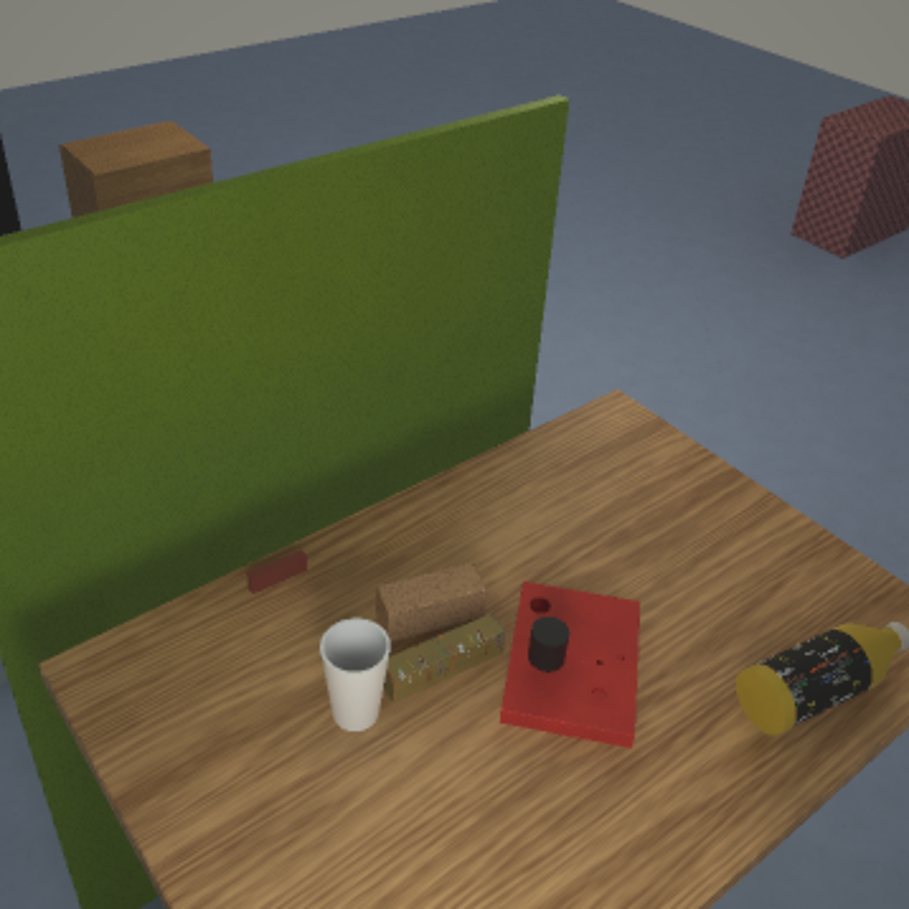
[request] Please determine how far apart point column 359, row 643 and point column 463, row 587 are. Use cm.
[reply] ~15cm.
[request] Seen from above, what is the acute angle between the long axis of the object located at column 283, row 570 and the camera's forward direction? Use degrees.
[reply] ~52°.
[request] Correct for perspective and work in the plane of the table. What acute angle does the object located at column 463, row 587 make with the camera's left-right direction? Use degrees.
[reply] ~22°.
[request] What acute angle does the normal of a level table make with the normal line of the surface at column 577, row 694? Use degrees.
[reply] ~1°.
